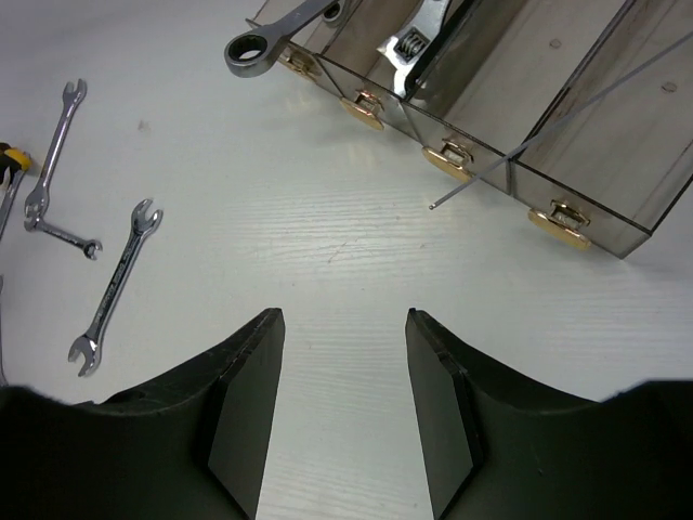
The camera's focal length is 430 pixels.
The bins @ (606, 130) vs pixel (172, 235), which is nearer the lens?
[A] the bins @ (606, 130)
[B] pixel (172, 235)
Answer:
A
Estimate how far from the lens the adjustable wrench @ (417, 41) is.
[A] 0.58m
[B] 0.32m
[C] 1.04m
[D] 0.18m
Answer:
B
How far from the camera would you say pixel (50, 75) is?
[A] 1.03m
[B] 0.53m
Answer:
B
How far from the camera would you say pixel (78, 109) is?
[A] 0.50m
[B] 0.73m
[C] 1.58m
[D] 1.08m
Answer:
A
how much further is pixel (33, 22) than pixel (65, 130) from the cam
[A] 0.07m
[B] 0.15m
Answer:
A
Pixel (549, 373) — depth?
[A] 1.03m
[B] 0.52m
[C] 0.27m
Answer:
C
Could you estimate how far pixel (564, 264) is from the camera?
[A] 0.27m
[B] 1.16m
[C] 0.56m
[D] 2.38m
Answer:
A
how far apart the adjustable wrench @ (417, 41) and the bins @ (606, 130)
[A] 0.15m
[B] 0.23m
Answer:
A
